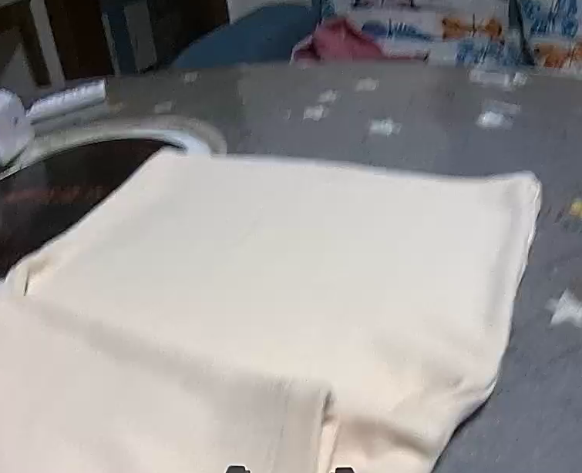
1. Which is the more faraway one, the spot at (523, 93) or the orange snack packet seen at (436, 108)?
not in this picture
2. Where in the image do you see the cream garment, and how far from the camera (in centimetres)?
(273, 303), 27 cm
